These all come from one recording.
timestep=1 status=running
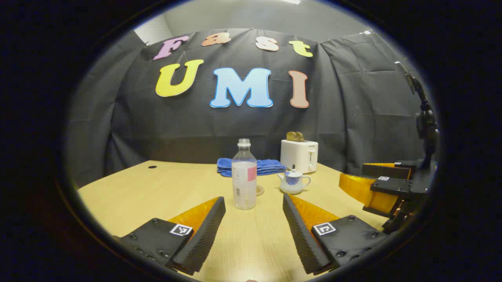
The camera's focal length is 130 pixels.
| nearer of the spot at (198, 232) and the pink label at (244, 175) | spot at (198, 232) |
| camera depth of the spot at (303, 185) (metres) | 0.38 |
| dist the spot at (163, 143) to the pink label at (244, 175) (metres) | 0.68 |
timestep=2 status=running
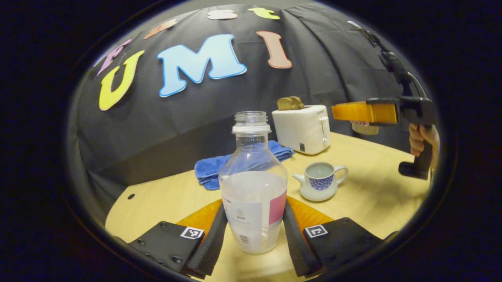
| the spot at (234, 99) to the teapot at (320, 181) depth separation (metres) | 0.27 |
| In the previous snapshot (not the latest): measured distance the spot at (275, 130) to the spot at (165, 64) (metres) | 1.06 |
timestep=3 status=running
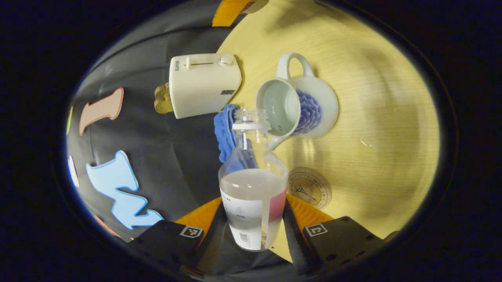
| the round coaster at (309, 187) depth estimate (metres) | 0.21 |
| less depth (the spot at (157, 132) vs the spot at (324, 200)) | spot at (324, 200) |
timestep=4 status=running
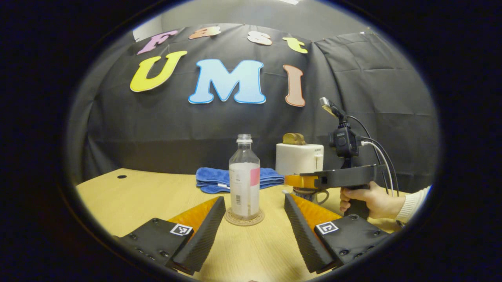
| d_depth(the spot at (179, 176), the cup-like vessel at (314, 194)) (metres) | 0.26 |
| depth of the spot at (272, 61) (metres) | 0.61 |
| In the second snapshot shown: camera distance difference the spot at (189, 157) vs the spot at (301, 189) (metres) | 0.25 |
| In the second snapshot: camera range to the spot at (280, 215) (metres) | 0.10 |
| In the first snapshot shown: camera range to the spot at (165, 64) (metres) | 0.63 |
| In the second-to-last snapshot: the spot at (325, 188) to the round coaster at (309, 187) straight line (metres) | 0.04 |
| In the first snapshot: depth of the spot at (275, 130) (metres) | 0.72 |
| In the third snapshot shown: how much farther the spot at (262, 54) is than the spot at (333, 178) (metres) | 0.04 |
